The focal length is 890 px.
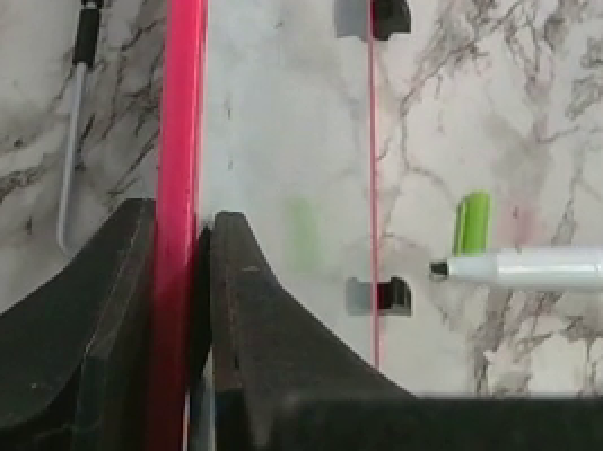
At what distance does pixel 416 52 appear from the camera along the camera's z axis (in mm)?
498

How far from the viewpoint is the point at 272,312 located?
0.328 feet

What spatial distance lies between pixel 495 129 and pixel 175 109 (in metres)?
0.405

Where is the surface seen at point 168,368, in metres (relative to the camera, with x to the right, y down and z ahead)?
(-0.018, 0.019, 0.121)

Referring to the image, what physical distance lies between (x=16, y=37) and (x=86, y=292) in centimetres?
30.8

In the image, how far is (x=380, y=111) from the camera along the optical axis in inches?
18.80

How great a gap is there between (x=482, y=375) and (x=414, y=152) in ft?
0.399

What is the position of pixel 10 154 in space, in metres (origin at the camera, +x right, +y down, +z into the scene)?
(-0.125, -0.030, 0.369)

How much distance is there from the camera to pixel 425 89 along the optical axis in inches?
19.56

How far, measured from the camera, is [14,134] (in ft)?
1.217

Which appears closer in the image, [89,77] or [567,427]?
[567,427]

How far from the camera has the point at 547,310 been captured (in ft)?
1.688

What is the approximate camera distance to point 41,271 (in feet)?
1.209

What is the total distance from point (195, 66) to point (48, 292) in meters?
0.051

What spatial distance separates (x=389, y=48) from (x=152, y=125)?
15.3cm

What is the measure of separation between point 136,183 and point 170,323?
11.07 inches

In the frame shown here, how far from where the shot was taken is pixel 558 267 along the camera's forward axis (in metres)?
0.166

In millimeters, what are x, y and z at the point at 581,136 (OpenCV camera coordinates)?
(170, -56, 555)

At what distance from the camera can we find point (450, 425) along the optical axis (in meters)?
0.035
